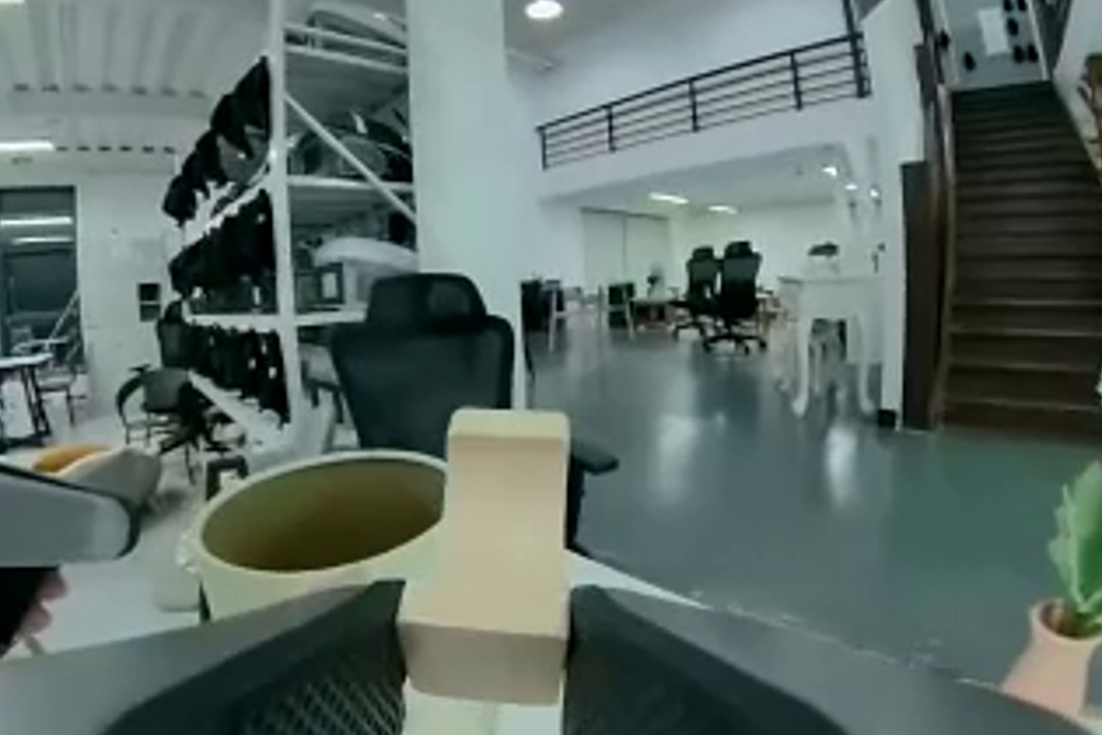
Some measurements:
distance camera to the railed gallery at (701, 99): 5.77 m.
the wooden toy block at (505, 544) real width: 0.03 m.
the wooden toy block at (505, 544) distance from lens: 0.11 m.
